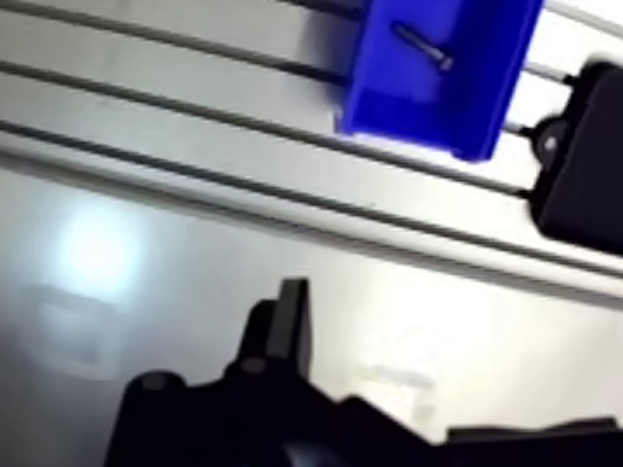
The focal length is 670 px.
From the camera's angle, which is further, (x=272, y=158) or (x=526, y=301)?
(x=526, y=301)

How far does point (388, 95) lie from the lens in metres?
0.475

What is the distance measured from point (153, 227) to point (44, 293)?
0.132 metres

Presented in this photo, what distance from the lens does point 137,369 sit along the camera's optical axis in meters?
0.599

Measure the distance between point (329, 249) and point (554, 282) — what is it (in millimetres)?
202

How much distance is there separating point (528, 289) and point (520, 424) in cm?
16.3

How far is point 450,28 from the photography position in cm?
45.0

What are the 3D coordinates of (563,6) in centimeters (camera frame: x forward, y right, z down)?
(44.5, 18.5, -16.8)

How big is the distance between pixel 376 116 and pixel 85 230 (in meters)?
0.255

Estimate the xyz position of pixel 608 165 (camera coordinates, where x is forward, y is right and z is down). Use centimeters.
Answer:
(49.2, 23.7, -5.4)

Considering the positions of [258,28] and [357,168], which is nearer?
[258,28]

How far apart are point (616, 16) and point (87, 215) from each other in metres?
0.443

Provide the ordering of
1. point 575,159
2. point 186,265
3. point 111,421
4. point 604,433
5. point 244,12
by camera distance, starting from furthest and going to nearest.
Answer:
point 111,421
point 186,265
point 575,159
point 244,12
point 604,433

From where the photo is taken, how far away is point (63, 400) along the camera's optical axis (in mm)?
623

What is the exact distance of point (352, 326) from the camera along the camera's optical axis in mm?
567

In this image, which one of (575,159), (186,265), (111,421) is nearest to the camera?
(575,159)

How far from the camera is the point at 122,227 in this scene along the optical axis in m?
0.525

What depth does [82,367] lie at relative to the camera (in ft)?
1.969

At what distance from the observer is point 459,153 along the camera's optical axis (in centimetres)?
45.2

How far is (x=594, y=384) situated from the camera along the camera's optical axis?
59.8 cm

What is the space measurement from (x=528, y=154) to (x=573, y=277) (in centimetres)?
13.0

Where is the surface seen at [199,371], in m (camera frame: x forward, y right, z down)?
(0.596, -0.103, 0.126)
